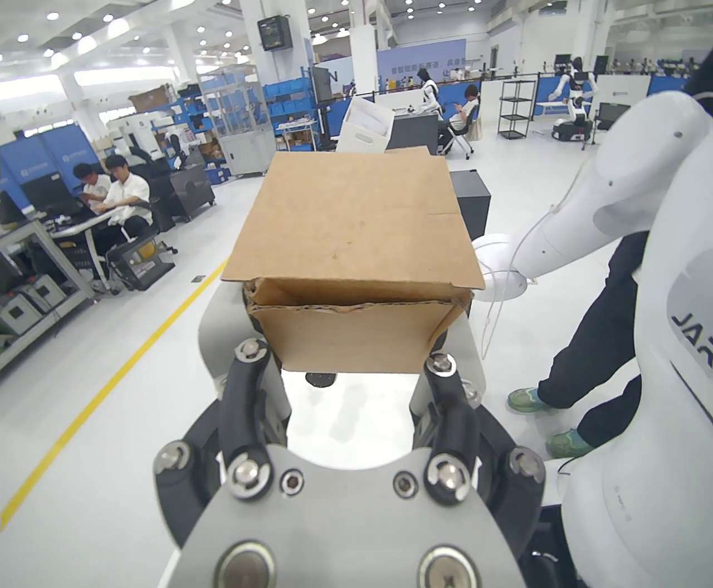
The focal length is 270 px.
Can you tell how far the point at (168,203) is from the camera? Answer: about 390.3 cm
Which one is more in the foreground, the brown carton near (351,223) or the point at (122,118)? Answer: the brown carton near (351,223)
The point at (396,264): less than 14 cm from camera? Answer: yes
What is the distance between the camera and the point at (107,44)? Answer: about 487.8 cm
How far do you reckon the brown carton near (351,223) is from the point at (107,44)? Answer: about 876.2 cm
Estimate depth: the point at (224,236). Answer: about 345.3 cm
